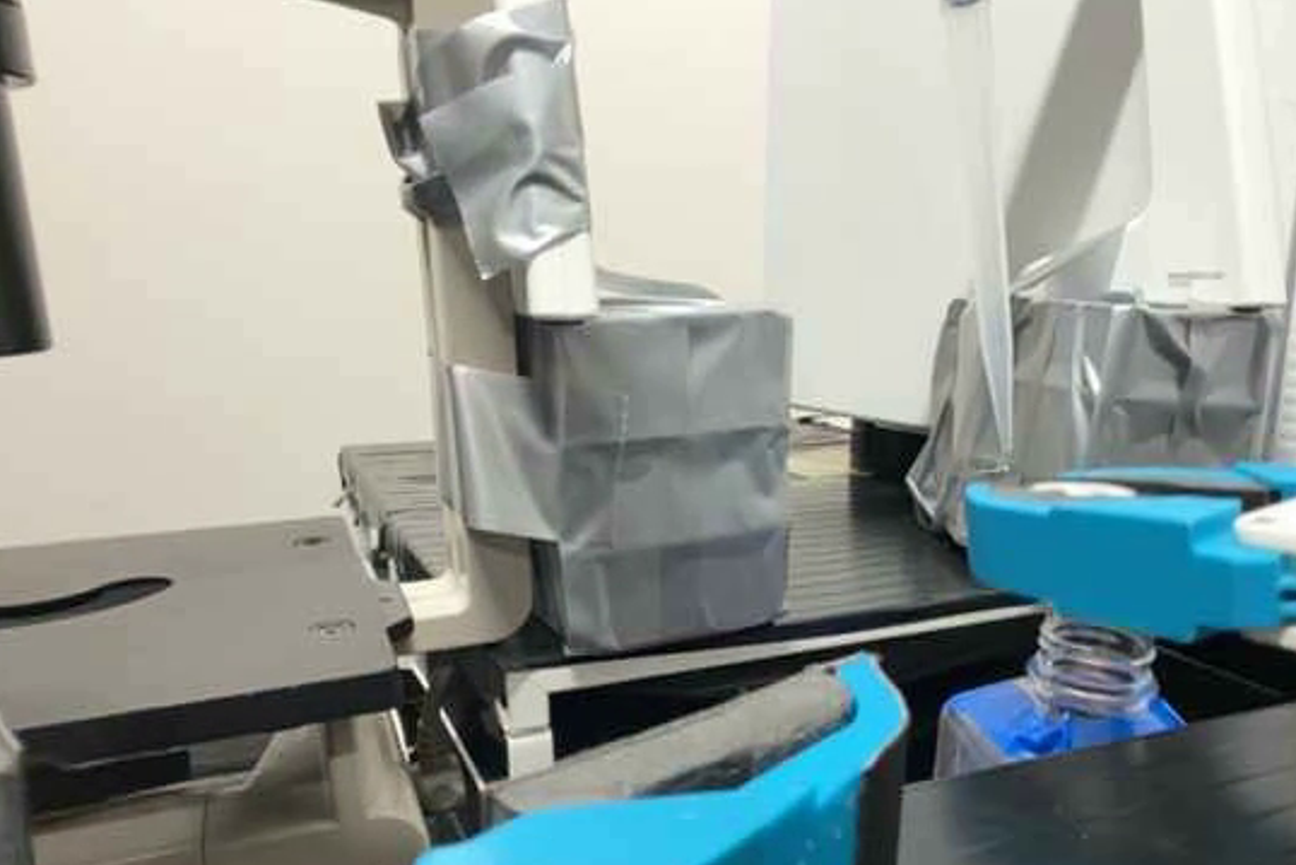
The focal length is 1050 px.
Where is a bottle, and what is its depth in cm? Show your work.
Position in the image: (1090, 692)
Edge pixels: (946, 706), (1149, 665)
Size in the image = sqrt((1149 - 946)**2 + (706 - 665)**2) = 207 px
Physical size ~ 6.9 cm
Depth = focal length * physical size / size in the image = 1050 * 6.9 / 207 = 35.0 cm
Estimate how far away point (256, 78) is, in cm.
95.9
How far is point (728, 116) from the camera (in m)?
1.15
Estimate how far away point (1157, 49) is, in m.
0.43
